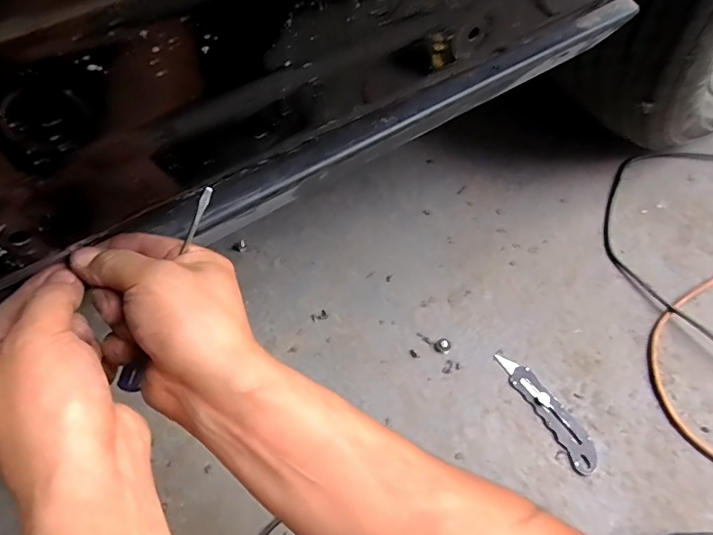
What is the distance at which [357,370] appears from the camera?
1.948 ft

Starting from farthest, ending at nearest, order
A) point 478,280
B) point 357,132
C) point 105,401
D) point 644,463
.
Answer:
1. point 478,280
2. point 644,463
3. point 357,132
4. point 105,401

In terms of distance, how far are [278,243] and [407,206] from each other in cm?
20.6

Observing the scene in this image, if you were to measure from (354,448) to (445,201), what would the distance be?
567mm

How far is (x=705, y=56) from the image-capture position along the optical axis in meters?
0.53

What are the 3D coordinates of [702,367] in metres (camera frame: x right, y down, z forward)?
(0.444, 0.129, 0.609)

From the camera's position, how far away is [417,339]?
0.61 meters

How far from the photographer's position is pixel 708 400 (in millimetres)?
586

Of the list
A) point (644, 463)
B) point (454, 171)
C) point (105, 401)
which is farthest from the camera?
point (454, 171)

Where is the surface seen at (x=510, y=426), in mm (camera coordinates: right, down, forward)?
(183, 190, 565)

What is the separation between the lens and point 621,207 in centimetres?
74.8

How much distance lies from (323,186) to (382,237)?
0.401ft

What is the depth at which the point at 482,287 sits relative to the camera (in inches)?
25.72

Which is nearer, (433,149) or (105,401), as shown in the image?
(105,401)

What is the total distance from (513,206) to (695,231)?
0.909ft

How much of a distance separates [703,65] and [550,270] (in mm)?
295

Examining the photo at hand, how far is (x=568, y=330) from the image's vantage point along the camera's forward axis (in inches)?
24.87

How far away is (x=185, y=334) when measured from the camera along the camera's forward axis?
0.731ft

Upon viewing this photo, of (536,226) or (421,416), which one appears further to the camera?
(536,226)

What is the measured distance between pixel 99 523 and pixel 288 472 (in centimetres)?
7.9

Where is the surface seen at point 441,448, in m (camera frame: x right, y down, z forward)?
(0.098, 0.207, 0.543)

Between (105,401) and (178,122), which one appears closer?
(105,401)

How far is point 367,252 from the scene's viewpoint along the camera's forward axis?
68.4 centimetres
